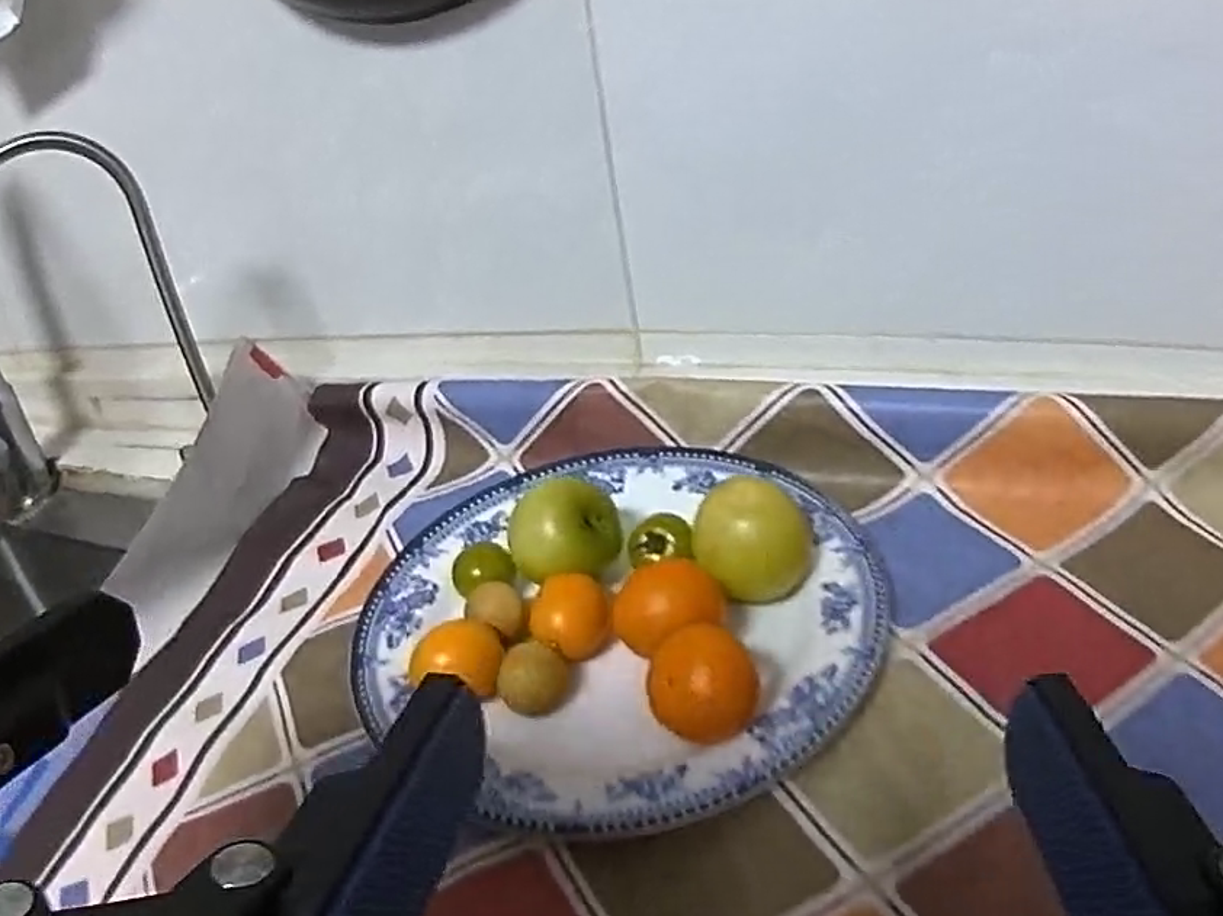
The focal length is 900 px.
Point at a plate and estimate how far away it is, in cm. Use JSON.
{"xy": [599, 768], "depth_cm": 29.3}
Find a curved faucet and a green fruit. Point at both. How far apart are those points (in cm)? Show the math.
Curved faucet: at (9, 440), depth ≈ 49.9 cm
Green fruit: at (751, 539), depth ≈ 34.7 cm
Gap in the image plane ≈ 54.9 cm
Depth gap = 49.9 - 34.7 = 15.2 cm
Distance = sqrt(gap in the image plane^2 + depth gap^2) = sqrt(54.9^2 + 15.2^2) = 57.0 cm
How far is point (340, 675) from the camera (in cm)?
34.3
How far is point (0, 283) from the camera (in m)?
0.550
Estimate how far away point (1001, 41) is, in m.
0.342
